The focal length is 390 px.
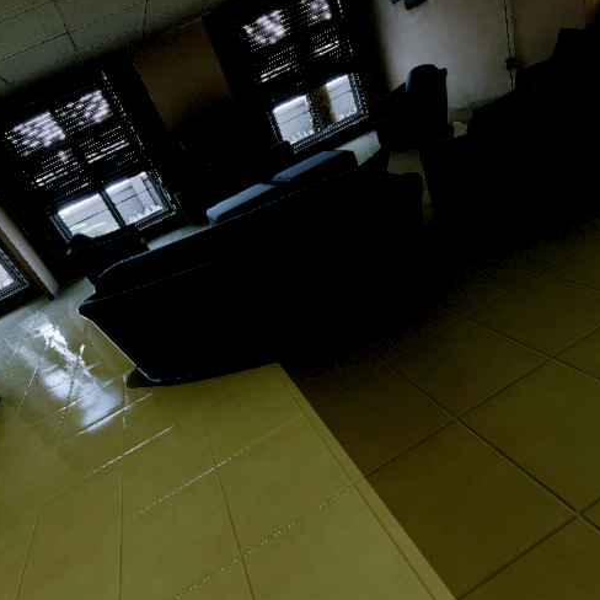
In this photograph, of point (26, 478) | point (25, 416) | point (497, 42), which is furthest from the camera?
point (497, 42)

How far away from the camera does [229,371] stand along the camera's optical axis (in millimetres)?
2524

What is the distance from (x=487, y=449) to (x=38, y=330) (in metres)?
5.62

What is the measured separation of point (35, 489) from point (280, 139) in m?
7.12

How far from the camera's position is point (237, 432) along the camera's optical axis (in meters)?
1.99

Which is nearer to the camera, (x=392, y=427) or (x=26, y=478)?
(x=392, y=427)

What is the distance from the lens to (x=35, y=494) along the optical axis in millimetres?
2138

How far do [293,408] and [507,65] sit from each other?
603 centimetres

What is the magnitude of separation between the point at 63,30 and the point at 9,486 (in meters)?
4.83

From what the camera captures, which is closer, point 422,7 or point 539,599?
point 539,599

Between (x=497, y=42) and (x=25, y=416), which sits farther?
(x=497, y=42)

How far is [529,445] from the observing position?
1403 mm

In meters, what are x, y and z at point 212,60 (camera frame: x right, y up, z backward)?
(-1.51, 4.01, -6.92)

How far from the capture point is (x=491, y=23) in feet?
19.0

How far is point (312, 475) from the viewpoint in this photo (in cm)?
160

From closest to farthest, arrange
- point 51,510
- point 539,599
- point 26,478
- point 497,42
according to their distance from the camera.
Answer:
point 539,599
point 51,510
point 26,478
point 497,42

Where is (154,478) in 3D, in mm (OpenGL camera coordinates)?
(-747, -920, -1911)

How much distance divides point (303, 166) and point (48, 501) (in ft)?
16.0

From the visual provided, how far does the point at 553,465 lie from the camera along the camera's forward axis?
4.31ft

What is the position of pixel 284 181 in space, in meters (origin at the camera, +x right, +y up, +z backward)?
(-0.22, 1.59, -5.48)

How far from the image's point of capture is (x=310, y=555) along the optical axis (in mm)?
1318

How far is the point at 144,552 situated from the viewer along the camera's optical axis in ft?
5.09

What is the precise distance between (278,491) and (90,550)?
93 cm
